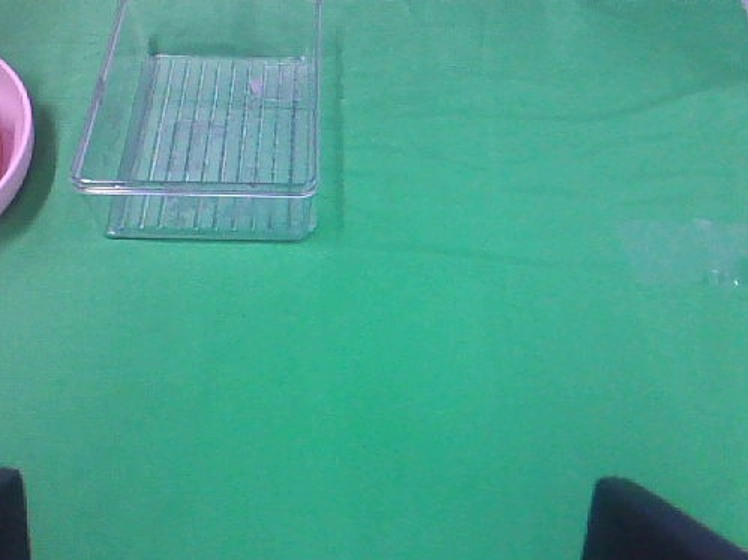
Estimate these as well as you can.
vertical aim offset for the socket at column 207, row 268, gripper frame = not in the image
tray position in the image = column 209, row 150
